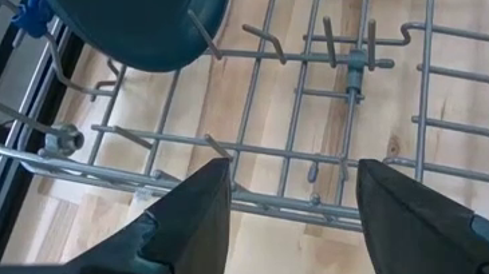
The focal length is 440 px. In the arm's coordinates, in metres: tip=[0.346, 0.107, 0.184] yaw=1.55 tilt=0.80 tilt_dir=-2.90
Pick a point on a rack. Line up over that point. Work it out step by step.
Rack: at (386, 64)
Where the gripper would land: (350, 244)
Gap right in the picture: about 0.036 m
Gap up in the picture: about 0.115 m
Picture right, in the arm's axes = (cos(yaw), sin(yaw)) = (cos(1.55), sin(1.55)) = (0.021, 1.000)
Picture up, in the arm's axes = (-sin(yaw), cos(yaw)) = (-1.000, 0.021)
Move = gap right * picture right + gap up * picture up = 0.036 * (0.021, 1.000) + 0.115 * (-1.000, 0.021) = (-0.114, 0.038) m
Goal = tip + move = (0.346, 0.107) + (-0.114, 0.038) = (0.232, 0.145) m
Distance to move = sqrt((-0.114)^2 + 0.038^2) = 0.120 m
Lined up already (within 0.02 m)? 0.120 >= 0.02, so no
